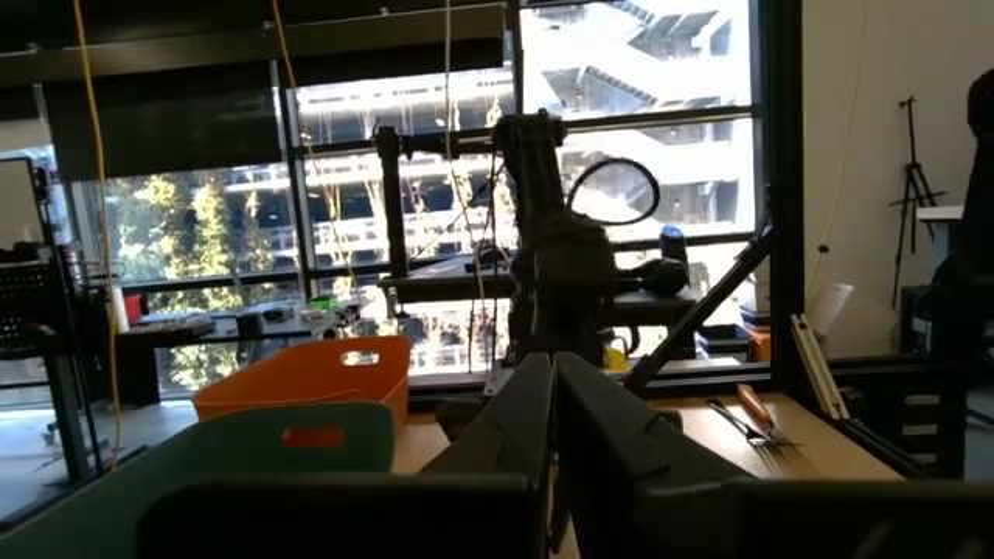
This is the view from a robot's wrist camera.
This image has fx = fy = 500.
Fingertips to the green plastic bin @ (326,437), what's the distance?
Options: 1798 millimeters | 417 millimeters | 866 millimeters
417 millimeters

